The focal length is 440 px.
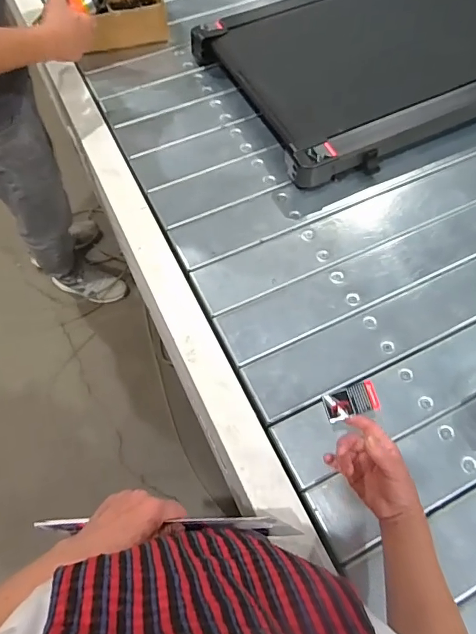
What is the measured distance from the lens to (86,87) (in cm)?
102.4

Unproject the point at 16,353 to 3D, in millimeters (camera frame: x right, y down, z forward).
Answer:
(-756, 126, 1511)

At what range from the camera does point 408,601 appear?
0.464 meters

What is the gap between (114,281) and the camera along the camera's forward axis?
157.1 cm

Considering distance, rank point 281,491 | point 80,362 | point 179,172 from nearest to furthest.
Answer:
point 281,491 < point 179,172 < point 80,362

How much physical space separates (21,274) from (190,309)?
48.89 inches

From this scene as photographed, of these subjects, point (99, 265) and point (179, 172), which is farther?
point (99, 265)

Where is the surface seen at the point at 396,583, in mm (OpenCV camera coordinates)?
(172, 288, 480)

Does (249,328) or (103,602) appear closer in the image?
(103,602)

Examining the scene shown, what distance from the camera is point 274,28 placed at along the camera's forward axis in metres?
1.093

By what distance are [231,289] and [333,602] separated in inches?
20.42

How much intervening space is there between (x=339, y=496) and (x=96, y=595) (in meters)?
0.429

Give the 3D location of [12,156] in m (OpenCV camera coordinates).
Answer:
(-0.487, -0.346, 0.957)

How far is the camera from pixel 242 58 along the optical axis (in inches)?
40.04

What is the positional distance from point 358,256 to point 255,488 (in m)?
0.438

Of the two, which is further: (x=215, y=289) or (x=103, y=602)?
(x=215, y=289)

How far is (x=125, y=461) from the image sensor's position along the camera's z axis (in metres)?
1.324

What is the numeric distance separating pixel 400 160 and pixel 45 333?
1253mm

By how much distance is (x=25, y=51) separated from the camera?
74.2 centimetres

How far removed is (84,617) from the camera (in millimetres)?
236

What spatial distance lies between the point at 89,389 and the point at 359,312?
1017 millimetres

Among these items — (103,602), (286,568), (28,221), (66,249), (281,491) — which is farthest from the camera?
(66,249)

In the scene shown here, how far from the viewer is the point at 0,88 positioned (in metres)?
0.862
